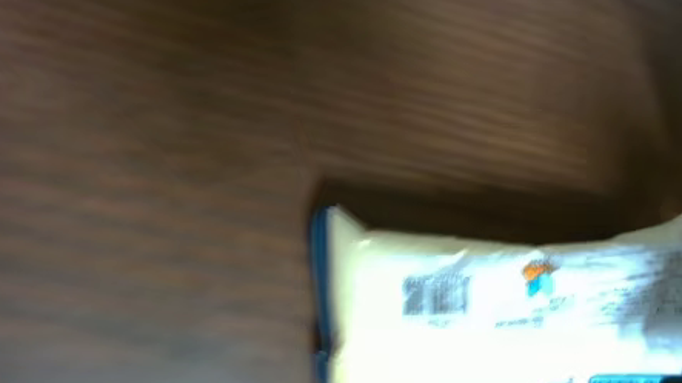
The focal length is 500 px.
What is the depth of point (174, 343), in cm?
19.9
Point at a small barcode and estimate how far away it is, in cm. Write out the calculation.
Location: (436, 293)
Edge pixels: (404, 294), (467, 294)
Apparent size = 467 - 404 = 63 px
Physical size ≈ 2.6 cm
Distance = focal length · physical size / apparent size = 500 · 2.6 / 63 = 20.6 cm
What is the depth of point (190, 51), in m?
0.191
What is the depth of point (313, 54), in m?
0.209
